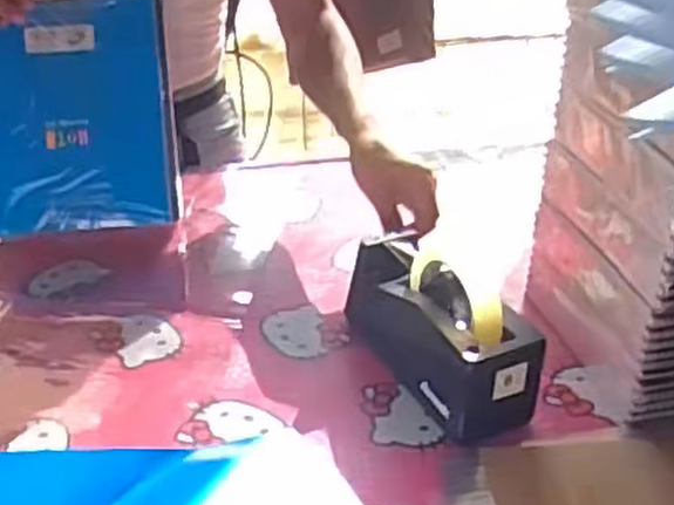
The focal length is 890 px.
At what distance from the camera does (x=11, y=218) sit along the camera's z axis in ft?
3.129

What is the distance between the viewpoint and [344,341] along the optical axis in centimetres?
85.2

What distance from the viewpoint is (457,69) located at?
6.240ft

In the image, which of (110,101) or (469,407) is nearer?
(469,407)

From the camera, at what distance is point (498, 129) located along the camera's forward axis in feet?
6.164

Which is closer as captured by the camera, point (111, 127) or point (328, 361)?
point (328, 361)

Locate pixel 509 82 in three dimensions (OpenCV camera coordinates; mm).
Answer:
(351, -347, 1850)

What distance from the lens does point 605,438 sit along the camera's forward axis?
30.15 inches

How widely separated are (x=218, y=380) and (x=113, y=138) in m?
0.324

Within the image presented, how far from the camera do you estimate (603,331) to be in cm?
79.9

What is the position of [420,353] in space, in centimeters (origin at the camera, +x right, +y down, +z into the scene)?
(7.2, 8.8, 77.9)

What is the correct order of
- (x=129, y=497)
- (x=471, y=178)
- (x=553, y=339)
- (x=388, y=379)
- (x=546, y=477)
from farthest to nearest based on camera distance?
(x=471, y=178)
(x=553, y=339)
(x=388, y=379)
(x=546, y=477)
(x=129, y=497)

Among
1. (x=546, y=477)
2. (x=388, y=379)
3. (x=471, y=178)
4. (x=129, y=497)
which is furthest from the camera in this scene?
(x=471, y=178)

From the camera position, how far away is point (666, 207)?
2.234 ft

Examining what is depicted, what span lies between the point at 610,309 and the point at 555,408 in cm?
9.8

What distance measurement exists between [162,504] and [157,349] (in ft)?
1.346

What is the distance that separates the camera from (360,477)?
0.706 meters

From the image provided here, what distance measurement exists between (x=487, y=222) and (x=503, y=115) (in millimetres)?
869

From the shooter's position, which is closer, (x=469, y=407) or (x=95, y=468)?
(x=95, y=468)

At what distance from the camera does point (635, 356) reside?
0.743 m

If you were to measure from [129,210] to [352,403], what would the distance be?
1.180ft

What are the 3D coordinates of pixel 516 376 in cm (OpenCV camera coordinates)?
(14.3, 9.9, 72.0)

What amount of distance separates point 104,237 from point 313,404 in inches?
17.37
